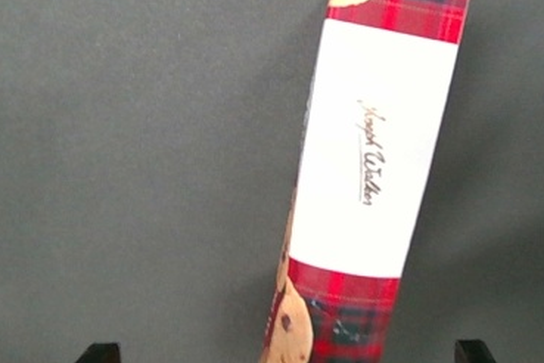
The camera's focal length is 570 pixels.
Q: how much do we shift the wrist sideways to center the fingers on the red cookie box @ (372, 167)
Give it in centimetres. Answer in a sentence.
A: It comes to 2.6 cm right.
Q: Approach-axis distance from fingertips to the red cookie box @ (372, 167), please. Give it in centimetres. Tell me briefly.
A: Around 1.5 cm forward.
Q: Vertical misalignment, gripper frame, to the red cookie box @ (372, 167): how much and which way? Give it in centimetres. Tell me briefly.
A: Estimate: 4.8 cm up.
